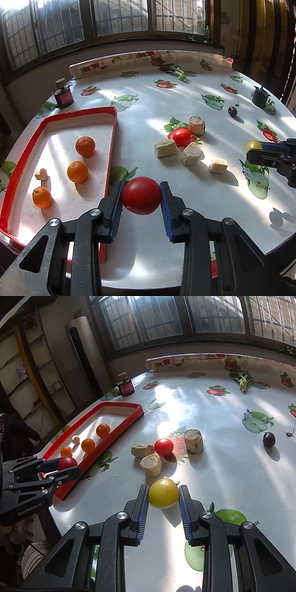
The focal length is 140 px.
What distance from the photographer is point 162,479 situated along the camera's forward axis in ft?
0.394

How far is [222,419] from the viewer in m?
0.275

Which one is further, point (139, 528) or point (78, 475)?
point (78, 475)

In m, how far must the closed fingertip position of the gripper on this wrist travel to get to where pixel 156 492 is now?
0.019

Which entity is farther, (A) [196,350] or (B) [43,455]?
(A) [196,350]

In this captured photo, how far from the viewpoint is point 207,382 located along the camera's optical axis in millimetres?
436

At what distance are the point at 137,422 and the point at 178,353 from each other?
1.326 meters

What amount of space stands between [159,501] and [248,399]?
0.383 metres

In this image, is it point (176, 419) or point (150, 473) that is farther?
point (176, 419)

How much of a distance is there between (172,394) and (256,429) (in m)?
0.278

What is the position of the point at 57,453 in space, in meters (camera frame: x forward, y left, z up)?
(0.377, 0.290, -0.026)

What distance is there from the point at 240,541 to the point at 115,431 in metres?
0.299

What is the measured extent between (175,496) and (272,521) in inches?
5.91

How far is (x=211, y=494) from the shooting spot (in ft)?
0.560

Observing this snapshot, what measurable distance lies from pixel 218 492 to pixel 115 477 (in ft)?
0.573

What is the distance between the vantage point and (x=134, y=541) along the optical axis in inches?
2.35

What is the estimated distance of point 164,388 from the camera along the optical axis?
1.584ft

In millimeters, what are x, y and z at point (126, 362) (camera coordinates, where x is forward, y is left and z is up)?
(1754, 337, 1169)

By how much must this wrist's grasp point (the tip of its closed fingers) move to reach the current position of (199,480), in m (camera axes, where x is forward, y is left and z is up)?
(0.067, -0.062, -0.009)

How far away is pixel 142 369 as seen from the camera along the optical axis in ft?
5.510

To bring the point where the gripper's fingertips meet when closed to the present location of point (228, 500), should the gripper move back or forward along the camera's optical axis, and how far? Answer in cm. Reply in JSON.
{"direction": "forward", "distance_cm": 3.0}

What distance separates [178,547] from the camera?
0.134 meters

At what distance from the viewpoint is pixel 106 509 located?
203mm

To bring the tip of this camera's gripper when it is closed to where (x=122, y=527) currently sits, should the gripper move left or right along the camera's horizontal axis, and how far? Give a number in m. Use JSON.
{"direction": "left", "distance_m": 0.030}

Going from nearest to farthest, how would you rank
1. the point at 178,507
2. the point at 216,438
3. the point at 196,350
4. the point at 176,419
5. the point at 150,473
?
1. the point at 178,507
2. the point at 150,473
3. the point at 216,438
4. the point at 176,419
5. the point at 196,350

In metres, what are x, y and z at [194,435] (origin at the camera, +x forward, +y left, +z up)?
(0.227, -0.078, 0.015)

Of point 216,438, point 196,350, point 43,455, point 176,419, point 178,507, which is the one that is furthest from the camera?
point 196,350
